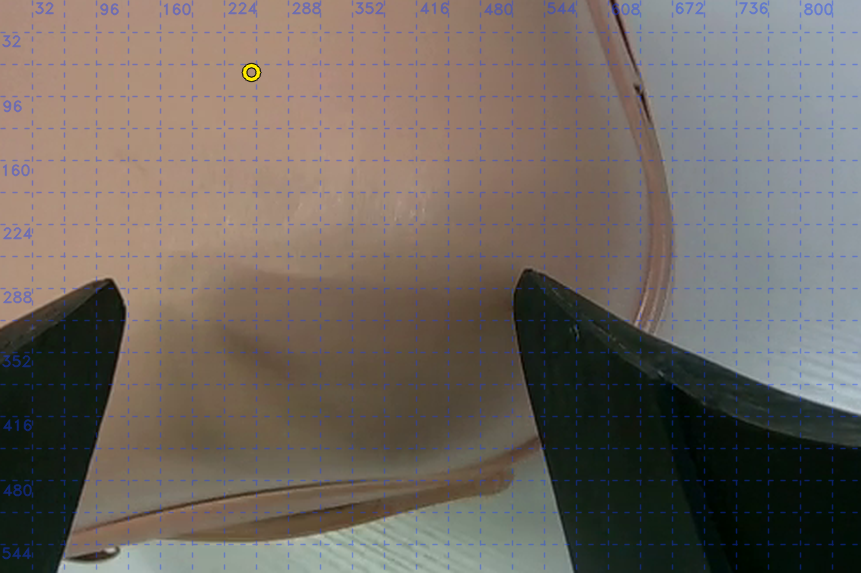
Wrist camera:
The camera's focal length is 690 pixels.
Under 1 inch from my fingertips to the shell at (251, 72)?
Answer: no
